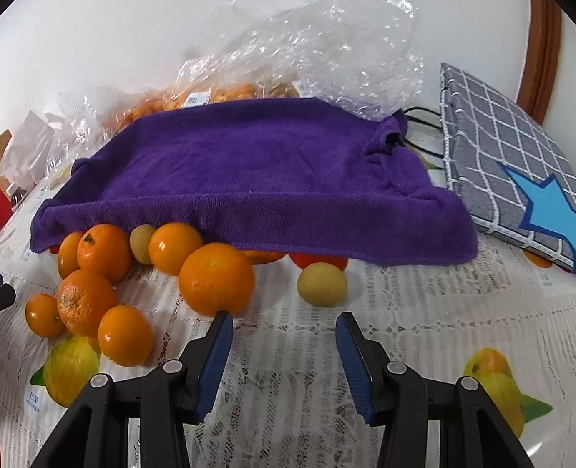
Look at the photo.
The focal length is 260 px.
For the point at <220, 263> versus the point at <168, 117>, the deeper object is the point at <168, 117>.
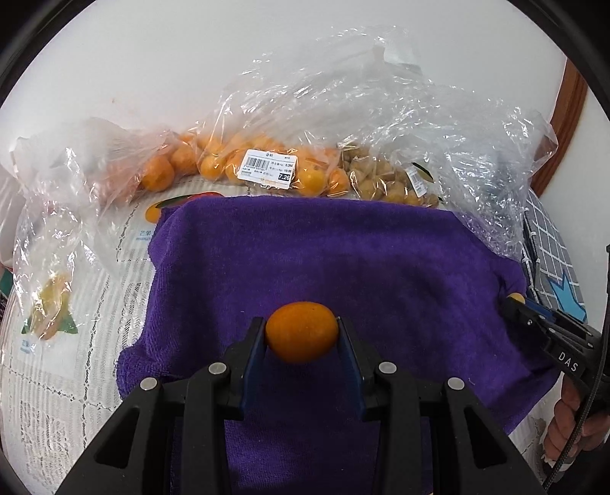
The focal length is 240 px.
For the point at <389, 186> versus the point at <429, 319>, the deeper object is the point at <389, 186>.
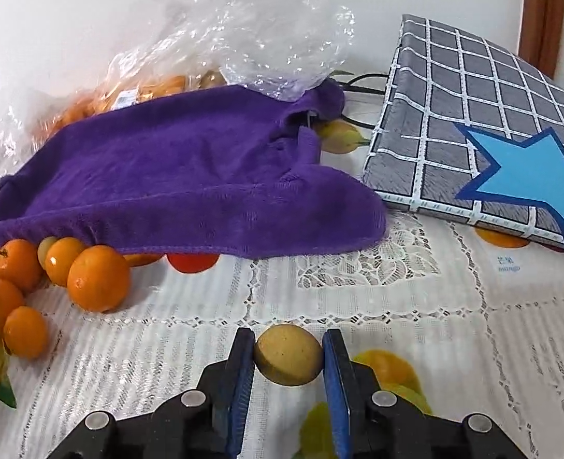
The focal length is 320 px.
For the point at <352, 88> versus the point at <51, 345>, the deeper object is the point at <352, 88>.
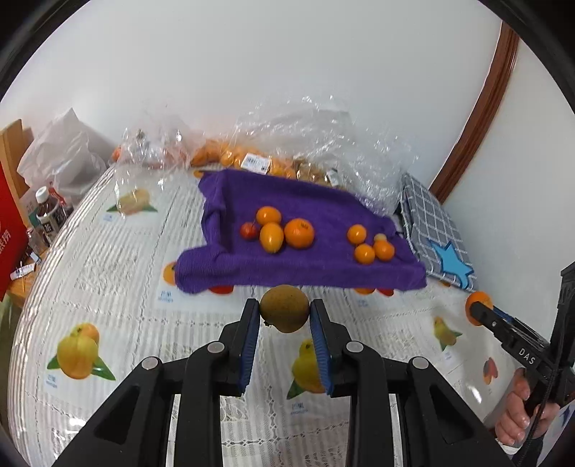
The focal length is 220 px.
For the point at <399, 152> versus the point at <237, 342>, the deeper object is the point at <399, 152>.
